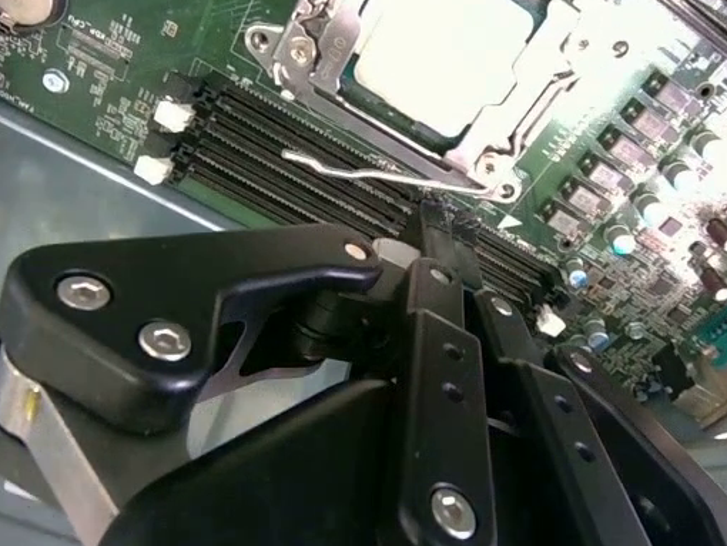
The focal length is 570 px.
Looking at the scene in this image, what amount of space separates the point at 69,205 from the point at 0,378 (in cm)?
13.5

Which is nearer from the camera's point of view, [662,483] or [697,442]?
[662,483]

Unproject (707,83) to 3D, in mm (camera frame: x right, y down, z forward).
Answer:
(107, -59, 169)

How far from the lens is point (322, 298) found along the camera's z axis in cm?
10.6

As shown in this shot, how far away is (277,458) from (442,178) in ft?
0.47

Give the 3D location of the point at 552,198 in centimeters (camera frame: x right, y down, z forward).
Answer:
(6.6, -2.6, 19.5)

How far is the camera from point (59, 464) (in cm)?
7.1

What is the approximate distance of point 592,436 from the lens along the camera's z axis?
0.281 feet

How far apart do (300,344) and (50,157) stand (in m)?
0.13

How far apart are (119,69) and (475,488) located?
0.17m

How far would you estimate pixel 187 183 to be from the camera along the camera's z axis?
0.659 feet

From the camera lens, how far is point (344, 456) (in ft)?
0.24

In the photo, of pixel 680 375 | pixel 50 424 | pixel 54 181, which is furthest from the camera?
pixel 680 375

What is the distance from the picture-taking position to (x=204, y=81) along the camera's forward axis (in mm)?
172

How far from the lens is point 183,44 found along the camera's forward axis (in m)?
0.18

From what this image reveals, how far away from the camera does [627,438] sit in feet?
0.33

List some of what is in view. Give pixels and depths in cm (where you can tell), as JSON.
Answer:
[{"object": "thin wire locking lever", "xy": [344, 174]}, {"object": "silver cpu cover", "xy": [311, 42], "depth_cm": 16.8}]

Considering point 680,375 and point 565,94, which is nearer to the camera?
point 565,94
